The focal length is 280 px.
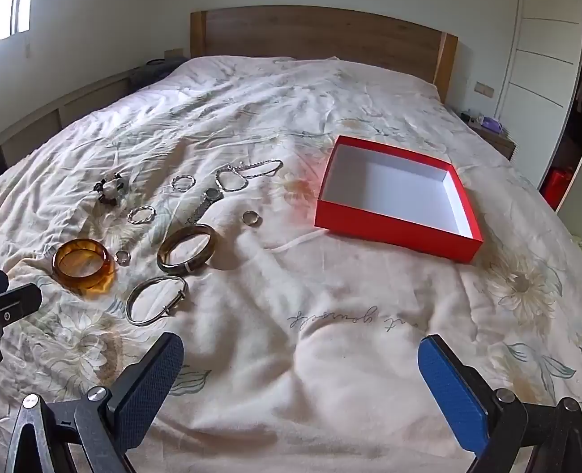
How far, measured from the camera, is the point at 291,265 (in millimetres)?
286

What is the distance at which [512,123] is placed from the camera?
1.39 m

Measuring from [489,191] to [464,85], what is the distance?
5.812 feet

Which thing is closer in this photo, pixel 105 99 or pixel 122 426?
pixel 122 426

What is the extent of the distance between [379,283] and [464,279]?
11.5 cm

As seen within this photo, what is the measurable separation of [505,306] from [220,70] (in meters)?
1.59

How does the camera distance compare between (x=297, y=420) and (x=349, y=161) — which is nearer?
(x=297, y=420)

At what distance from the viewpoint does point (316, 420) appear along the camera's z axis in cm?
16.1

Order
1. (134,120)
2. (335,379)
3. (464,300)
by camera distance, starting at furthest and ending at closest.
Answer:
1. (134,120)
2. (464,300)
3. (335,379)

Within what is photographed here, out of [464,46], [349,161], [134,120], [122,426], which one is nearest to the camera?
[122,426]

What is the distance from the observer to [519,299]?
0.25 meters

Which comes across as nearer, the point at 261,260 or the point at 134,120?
the point at 261,260

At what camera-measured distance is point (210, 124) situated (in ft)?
1.75

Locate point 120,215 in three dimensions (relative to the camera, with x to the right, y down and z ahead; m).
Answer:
(-0.238, -0.032, 0.332)

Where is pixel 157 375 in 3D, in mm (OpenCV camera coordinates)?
(-47, 48, 80)

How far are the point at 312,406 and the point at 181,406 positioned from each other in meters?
0.10

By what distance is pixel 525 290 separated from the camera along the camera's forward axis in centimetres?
25.8

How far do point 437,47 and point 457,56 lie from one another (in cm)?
19.8

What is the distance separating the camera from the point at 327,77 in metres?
1.16

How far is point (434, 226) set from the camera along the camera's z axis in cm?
34.2

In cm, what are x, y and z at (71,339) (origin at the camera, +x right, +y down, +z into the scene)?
(-19.0, 8.3, 16.8)

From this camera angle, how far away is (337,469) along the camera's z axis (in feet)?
0.41

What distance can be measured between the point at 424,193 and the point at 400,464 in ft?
1.25
